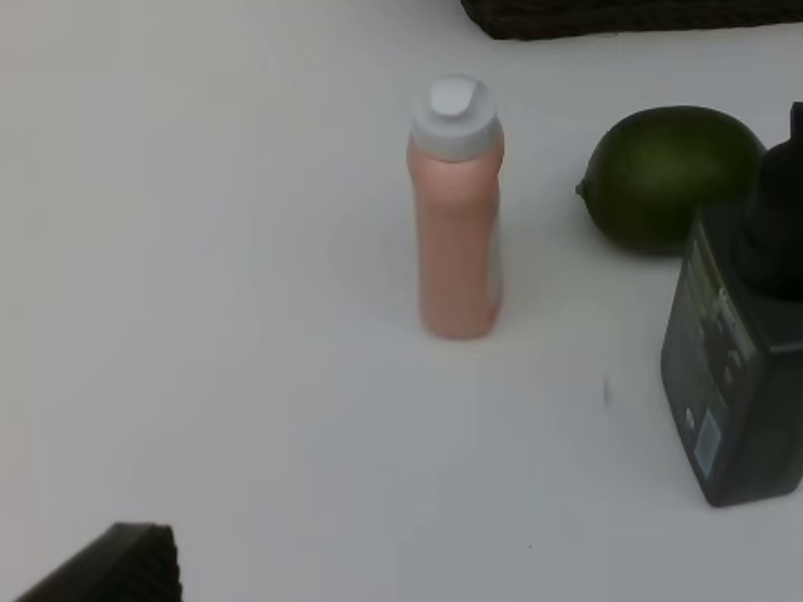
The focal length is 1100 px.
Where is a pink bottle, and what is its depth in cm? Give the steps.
Position in the image: (459, 213)
Opposite edges: (414, 208), (499, 208)
Size in the image = 499 - 414 = 85 px
True size ≈ 3.0 cm
Distance from the camera = focal length · true size / size in the image = 1100 · 3.0 / 85 = 38.8 cm
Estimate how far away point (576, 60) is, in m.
0.537
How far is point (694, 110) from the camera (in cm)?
44.8
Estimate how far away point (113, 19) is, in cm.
55.0
